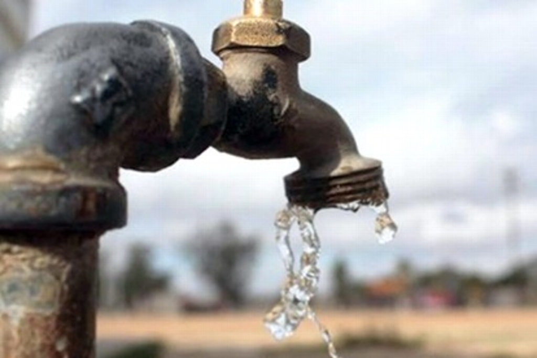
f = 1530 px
what is distance of the brass nut at 262,36 to the camera Answer: 41.8 centimetres.
Work out how far the brass nut at 262,36 is from the spot at pixel 157,127. Answer: 5.9 centimetres.
is the camera less than 82 centimetres away from the spot at pixel 65,94
(Y/N) Answer: Y.
What's the distance between the spot at pixel 129,152 and the spot at pixel 114,118? Answer: 1.5 centimetres.
How far away does the spot at pixel 114,118 sit from the point where this was shot? Answer: 35.7 centimetres.
